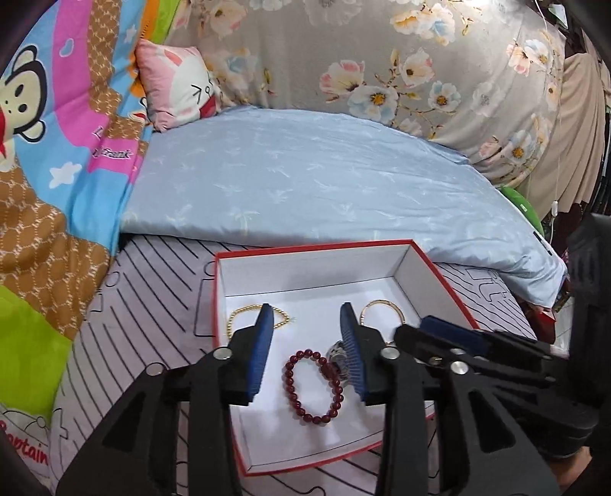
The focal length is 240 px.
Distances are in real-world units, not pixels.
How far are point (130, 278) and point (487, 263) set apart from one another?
1.877ft

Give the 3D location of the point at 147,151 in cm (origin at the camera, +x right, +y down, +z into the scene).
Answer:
(-37.9, -23.2, 43.4)

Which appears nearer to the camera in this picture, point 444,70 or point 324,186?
point 324,186

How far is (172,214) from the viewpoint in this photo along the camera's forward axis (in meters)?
0.277

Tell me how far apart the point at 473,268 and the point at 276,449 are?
0.420 metres

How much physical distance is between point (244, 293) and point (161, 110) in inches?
26.57

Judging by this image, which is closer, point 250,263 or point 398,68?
point 250,263

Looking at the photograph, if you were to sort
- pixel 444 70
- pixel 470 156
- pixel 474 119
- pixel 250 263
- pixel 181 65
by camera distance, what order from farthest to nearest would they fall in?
pixel 470 156
pixel 474 119
pixel 444 70
pixel 181 65
pixel 250 263

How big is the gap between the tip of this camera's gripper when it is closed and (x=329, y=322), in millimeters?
121

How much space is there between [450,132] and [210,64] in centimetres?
112.9

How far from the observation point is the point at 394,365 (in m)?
0.068

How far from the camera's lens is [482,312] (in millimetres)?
272

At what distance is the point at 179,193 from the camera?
316 millimetres

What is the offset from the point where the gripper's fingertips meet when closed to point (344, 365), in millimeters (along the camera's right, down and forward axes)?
(36, 72, 63)

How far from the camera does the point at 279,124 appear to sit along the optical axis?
2.363 feet

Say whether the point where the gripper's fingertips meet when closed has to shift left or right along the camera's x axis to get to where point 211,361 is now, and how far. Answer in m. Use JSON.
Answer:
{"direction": "left", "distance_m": 0.033}

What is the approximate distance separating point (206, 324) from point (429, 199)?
19.29 inches

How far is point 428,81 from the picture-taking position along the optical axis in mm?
722

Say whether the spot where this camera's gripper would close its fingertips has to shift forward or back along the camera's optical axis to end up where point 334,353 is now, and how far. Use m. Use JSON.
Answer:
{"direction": "forward", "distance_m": 0.070}

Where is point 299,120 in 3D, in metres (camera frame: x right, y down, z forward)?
(-0.021, -0.480, 0.794)

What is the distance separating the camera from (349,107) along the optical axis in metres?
0.881

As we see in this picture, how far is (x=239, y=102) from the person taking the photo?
84.3cm

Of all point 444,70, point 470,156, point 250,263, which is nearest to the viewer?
point 250,263

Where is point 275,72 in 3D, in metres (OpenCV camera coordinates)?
(-0.120, -0.708, 0.751)

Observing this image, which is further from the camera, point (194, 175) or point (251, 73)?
point (251, 73)

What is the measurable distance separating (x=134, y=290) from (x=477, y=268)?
54.3 centimetres

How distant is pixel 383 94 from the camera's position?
81.3cm
